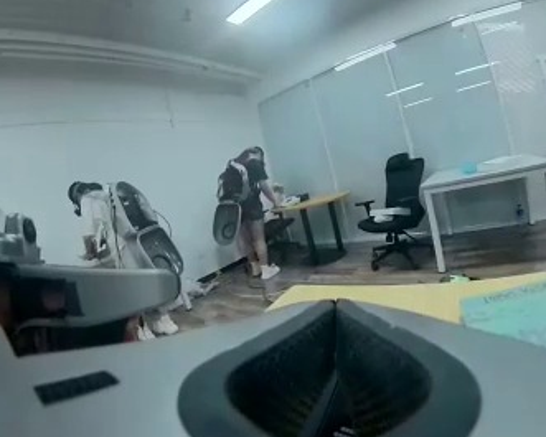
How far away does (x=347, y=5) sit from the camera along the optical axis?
8.037 feet

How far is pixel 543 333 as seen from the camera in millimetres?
185

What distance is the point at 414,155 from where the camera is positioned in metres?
2.40

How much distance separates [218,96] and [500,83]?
3749 mm

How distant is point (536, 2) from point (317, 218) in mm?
3765

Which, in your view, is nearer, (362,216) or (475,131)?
(475,131)

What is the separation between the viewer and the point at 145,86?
285.5 cm

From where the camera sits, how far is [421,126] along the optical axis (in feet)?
7.43

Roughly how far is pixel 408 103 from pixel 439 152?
676 millimetres

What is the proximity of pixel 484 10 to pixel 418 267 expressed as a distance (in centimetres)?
280.4

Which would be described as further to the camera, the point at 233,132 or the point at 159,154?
the point at 233,132

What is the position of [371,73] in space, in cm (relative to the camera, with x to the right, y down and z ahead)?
(113.2, -174.5, 249.4)

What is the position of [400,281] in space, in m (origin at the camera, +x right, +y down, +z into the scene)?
(1.001, 0.541, 1.841)

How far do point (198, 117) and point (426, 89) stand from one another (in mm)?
2986

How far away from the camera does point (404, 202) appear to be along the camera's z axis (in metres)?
2.07

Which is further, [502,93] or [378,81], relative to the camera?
[378,81]

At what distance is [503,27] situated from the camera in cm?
134.3

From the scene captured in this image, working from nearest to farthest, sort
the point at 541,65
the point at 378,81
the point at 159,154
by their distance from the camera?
the point at 541,65, the point at 378,81, the point at 159,154

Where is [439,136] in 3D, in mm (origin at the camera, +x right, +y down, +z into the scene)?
(1756, -859, 2154)

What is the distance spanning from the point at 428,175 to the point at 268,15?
9.299 ft

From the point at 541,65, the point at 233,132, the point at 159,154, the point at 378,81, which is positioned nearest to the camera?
the point at 541,65

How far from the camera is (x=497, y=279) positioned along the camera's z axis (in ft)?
1.19

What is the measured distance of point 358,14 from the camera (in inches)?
93.59
